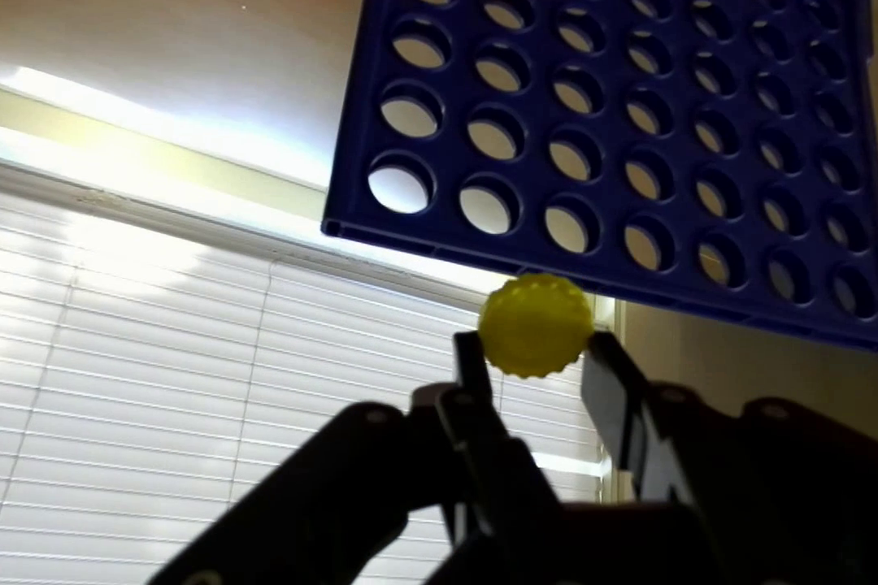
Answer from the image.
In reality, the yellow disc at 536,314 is 3.0 cm wide.
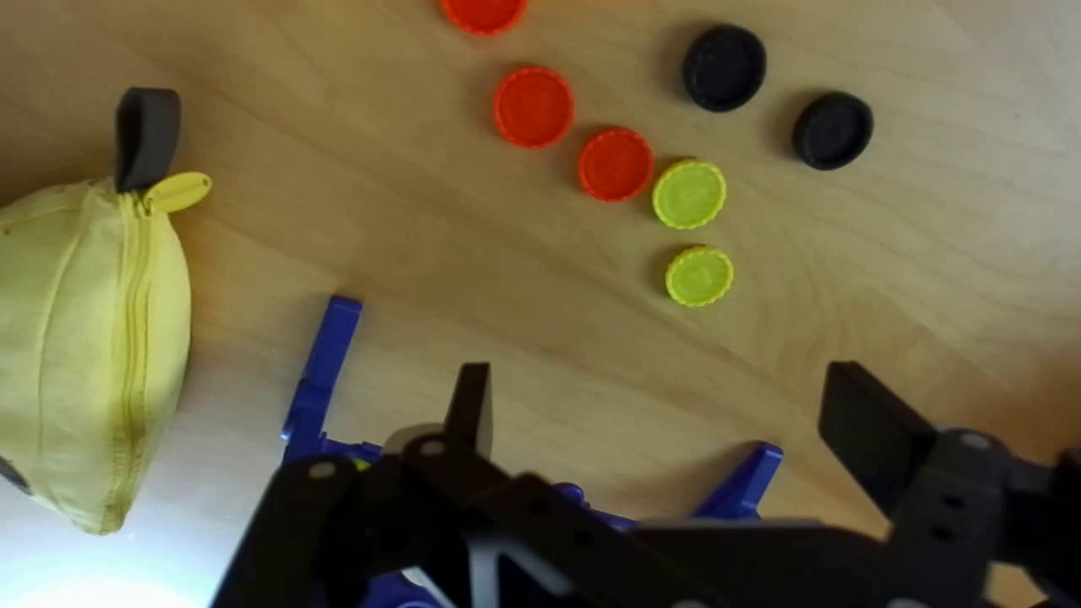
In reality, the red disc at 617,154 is 3.1 cm wide.
